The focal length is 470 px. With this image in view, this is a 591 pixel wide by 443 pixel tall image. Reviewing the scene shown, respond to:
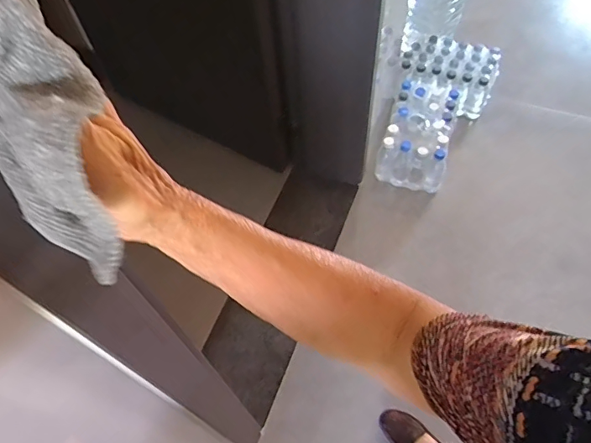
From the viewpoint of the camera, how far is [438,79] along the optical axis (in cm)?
160.0

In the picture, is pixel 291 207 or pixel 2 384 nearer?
pixel 2 384

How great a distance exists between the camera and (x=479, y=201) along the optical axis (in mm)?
1495

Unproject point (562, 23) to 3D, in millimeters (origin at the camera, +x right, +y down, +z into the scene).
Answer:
(1214, -908, 2135)

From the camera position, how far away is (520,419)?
0.250 meters

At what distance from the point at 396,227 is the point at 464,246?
0.253 meters

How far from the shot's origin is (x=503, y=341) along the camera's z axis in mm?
281

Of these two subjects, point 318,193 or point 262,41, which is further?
point 318,193

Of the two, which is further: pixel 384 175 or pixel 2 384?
pixel 384 175

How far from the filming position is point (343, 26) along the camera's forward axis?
112.6 cm

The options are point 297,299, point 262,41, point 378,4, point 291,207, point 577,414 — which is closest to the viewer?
point 577,414

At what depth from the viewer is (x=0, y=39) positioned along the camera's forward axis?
190 mm

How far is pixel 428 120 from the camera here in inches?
57.80

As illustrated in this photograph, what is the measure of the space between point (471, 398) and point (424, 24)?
1.683 m

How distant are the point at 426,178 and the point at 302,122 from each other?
1.434 feet

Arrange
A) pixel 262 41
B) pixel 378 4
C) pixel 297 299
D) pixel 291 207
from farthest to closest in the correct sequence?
pixel 291 207 → pixel 262 41 → pixel 378 4 → pixel 297 299

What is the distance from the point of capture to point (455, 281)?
134.5 centimetres

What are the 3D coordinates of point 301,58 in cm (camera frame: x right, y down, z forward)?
(1.7, -43.7, 123.4)

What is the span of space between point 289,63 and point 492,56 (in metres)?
0.768

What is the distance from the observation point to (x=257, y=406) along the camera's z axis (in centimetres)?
121.8

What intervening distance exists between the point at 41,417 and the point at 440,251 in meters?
1.150

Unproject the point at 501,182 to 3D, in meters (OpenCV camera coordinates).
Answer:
(0.666, -0.130, 1.543)

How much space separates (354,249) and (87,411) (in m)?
0.937
